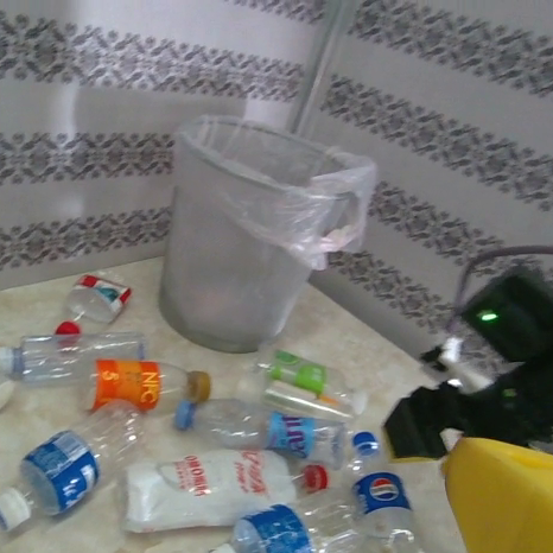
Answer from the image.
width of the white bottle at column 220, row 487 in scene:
72 millimetres
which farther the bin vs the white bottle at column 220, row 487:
the bin
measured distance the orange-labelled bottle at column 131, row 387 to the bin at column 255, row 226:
237 millimetres
